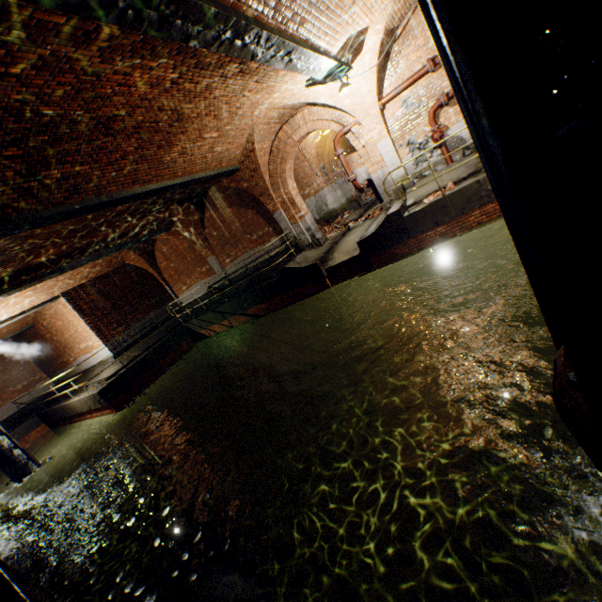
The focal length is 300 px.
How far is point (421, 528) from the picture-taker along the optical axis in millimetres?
6605

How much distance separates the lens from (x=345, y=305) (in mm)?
11680

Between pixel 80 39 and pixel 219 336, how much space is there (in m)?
13.1

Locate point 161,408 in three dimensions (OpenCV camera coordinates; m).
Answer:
(-6.48, 5.00, 13.97)

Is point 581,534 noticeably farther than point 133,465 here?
No

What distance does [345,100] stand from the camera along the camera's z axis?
9562mm

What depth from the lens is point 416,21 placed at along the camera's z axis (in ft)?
28.0

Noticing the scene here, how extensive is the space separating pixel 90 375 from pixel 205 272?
8.43m

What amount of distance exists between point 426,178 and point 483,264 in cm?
350

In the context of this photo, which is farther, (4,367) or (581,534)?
(4,367)

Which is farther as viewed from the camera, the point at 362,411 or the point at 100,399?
the point at 100,399

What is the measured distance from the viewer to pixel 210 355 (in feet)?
54.4

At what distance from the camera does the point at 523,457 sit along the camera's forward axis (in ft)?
21.9

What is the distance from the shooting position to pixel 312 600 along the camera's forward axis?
6289mm

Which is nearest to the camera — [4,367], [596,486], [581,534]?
[581,534]

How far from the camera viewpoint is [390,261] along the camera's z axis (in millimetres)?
9898

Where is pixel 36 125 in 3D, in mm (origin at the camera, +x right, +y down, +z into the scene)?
(-3897, -2582, 4430)

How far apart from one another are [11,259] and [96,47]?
7.39 meters

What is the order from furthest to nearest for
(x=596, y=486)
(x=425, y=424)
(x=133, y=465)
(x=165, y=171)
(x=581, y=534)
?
1. (x=133, y=465)
2. (x=425, y=424)
3. (x=165, y=171)
4. (x=596, y=486)
5. (x=581, y=534)

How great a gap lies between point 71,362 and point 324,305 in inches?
638

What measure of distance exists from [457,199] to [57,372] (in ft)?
79.5

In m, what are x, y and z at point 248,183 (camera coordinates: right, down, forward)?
(-2.16, -4.84, 12.43)

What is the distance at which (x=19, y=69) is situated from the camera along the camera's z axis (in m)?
3.41
